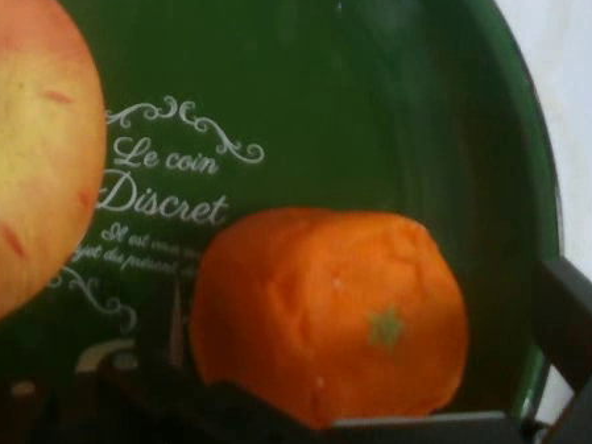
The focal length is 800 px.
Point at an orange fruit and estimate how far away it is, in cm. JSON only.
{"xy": [328, 312], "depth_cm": 17.3}
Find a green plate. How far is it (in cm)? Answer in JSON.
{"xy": [293, 36], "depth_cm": 23.4}
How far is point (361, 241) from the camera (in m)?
0.179
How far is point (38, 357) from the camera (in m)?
0.200
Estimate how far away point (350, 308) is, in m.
0.175
